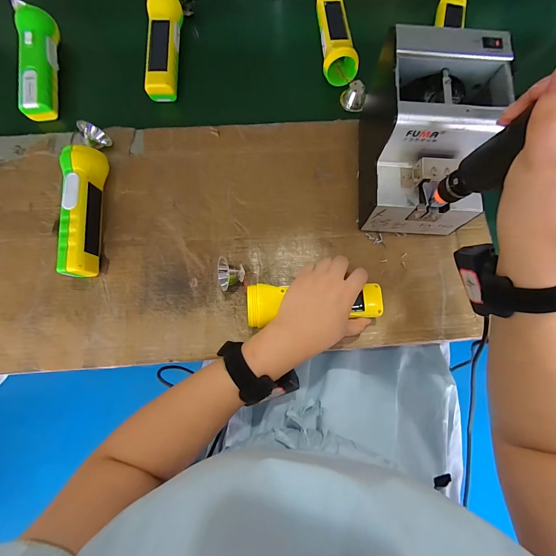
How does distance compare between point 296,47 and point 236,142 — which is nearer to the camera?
point 236,142

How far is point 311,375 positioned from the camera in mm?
425

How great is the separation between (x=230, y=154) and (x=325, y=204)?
0.159 metres

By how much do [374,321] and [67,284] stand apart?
401 millimetres

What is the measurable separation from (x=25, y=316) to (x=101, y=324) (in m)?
0.097

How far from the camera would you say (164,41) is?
44.3cm

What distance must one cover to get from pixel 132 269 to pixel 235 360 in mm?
199

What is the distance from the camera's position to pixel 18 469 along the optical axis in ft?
3.873

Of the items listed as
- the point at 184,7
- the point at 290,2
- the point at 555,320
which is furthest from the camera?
the point at 290,2

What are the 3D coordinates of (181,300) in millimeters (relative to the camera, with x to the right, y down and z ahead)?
(-125, 29, 386)

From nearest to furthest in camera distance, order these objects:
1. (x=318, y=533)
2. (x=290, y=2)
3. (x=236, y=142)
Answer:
(x=318, y=533)
(x=236, y=142)
(x=290, y=2)

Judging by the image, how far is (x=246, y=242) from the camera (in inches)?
15.85

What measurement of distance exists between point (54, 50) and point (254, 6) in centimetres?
53.9

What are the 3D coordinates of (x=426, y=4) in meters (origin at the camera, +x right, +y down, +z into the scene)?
(0.320, -0.588, 0.610)

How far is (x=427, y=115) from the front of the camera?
0.276m

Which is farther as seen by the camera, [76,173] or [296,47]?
[296,47]

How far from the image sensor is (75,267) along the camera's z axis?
35.8 cm

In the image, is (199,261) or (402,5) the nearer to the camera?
(199,261)

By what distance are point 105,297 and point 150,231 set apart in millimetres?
105

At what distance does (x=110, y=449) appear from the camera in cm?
28.6

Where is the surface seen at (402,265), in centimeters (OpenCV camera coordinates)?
(17.1, -1.8, 39.1)

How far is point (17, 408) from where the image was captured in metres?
1.129

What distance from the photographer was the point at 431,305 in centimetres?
37.8
